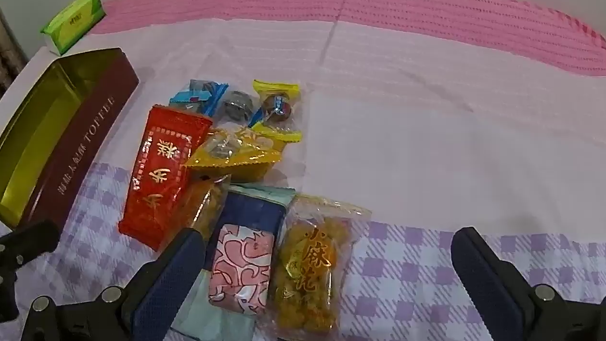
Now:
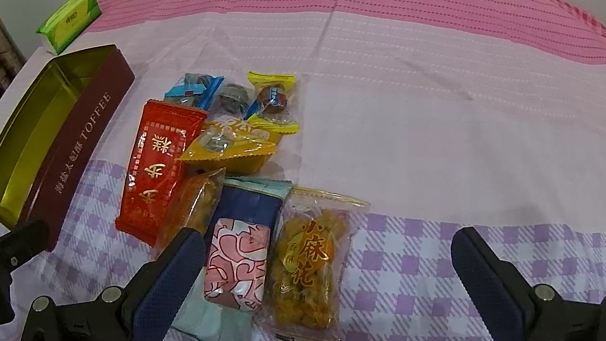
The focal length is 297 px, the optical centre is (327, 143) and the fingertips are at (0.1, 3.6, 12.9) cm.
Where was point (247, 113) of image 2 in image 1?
[251, 121]
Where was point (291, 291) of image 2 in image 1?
[294, 296]
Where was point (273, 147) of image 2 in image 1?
[277, 155]
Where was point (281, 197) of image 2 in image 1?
[284, 204]
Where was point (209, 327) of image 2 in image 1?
[212, 330]
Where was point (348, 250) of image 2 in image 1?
[350, 257]
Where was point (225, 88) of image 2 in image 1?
[230, 96]
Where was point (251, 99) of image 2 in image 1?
[256, 107]
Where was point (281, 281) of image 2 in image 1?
[284, 286]
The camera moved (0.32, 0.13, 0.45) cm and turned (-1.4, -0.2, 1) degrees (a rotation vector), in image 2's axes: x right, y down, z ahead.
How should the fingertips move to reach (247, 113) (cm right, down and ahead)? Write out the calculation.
In image 1: (251, 121)
Lens distortion: small
Without the rotation = (251, 121) rotated by (1.4, 0.2, -1) degrees = (252, 115)
Disparity in x = 252 - 247 = 5 px, too small to triangulate
Estimated depth ≈ 23.9 cm
Right of the camera ≈ -6.6 cm
Down from the camera ≈ -2.5 cm
From the fingertips = (right, down, depth) - fingertips = (-6.6, -2.5, 23.9) - (0.1, 3.6, 12.9) = (-6.7, -6.1, 11.0) cm
Between the fingers? no
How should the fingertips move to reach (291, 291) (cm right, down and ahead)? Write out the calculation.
In image 1: (294, 296)
Lens distortion: too large to triangulate
Estimated depth ≈ 14.8 cm
Right of the camera ≈ -2.0 cm
Down from the camera ≈ 8.1 cm
From the fingertips = (right, down, depth) - fingertips = (-2.0, 8.1, 14.8) - (0.1, 3.6, 12.9) = (-2.1, 4.5, 1.9) cm
Between the fingers? no
